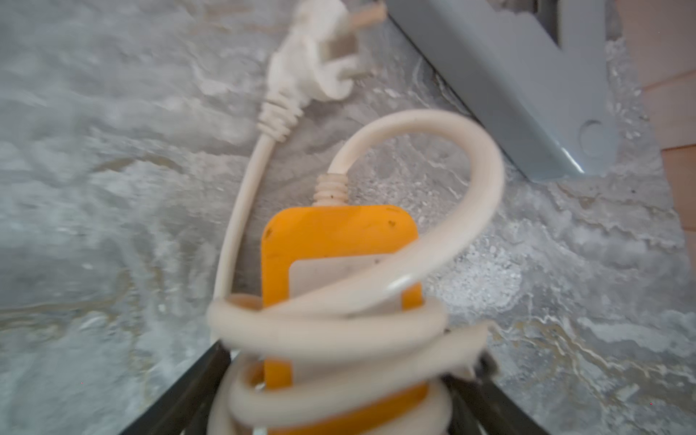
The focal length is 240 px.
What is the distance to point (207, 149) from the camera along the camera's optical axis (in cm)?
11.5

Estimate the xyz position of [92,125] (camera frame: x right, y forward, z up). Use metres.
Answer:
(-0.109, 0.110, 0.038)

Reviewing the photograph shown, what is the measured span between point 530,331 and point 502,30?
0.482 feet

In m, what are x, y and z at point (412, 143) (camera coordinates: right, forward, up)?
(0.041, 0.127, 0.035)

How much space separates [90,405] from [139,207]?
0.090 m

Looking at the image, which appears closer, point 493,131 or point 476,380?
point 476,380

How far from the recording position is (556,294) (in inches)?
5.53

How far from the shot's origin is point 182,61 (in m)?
0.113

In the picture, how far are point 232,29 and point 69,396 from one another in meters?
0.177

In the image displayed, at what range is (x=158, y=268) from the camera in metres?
0.115

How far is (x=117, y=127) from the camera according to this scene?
0.111m

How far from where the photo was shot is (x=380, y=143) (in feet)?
0.408

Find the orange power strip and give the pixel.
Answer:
(339, 233)

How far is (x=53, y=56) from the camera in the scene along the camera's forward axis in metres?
0.107

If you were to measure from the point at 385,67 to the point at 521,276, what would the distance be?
131 millimetres

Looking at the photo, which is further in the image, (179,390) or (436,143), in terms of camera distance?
(436,143)

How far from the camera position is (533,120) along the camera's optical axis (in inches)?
4.32

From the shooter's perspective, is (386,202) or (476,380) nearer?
(476,380)
